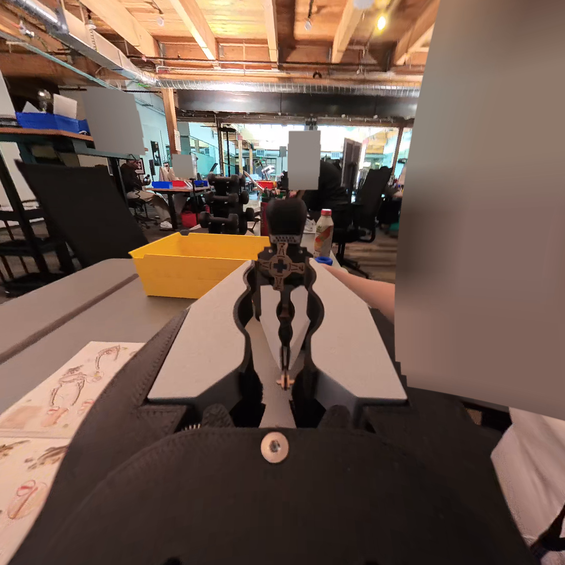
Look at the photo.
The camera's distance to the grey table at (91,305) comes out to 48.5 centimeters.
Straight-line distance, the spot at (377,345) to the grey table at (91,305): 58.7 centimeters.
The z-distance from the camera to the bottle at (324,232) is 88.8 centimeters.
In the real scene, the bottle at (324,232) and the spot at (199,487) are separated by 89.0 centimeters, point to point.
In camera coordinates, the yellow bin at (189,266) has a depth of 48.1 centimeters.
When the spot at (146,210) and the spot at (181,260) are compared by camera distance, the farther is the spot at (146,210).
